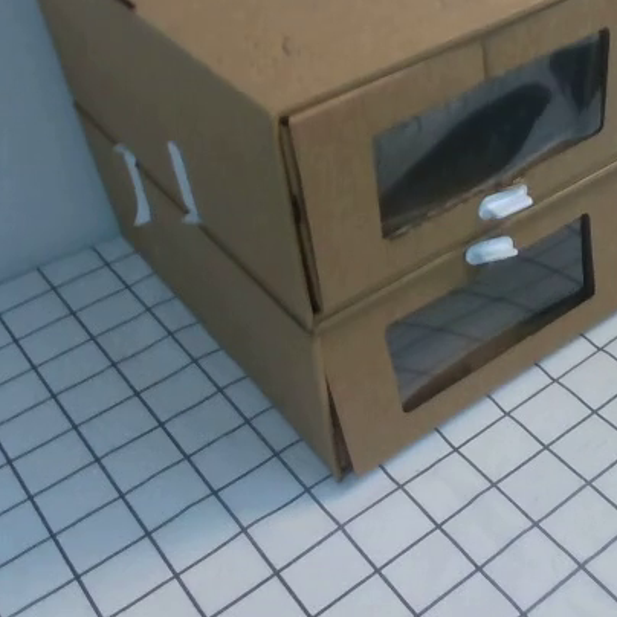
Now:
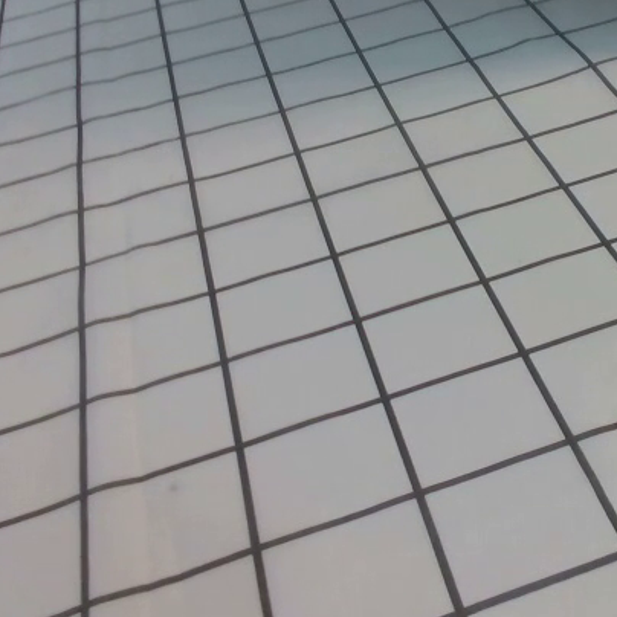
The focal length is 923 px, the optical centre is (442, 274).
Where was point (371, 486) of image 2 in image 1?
out of view
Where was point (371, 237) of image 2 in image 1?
out of view
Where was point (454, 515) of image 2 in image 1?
out of view
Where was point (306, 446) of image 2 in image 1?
out of view
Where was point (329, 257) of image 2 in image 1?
out of view
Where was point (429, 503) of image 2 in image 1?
out of view
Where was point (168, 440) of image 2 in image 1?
out of view
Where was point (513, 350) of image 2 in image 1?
out of view
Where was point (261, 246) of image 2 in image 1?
out of view
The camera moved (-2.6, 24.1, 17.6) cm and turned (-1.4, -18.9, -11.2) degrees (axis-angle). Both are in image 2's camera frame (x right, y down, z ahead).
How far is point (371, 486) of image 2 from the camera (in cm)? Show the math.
In image 1: out of view, so can't triangulate
Depth ≈ 27.7 cm
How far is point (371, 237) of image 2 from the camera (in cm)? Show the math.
In image 1: out of view, so can't triangulate
Depth ≈ 36.6 cm
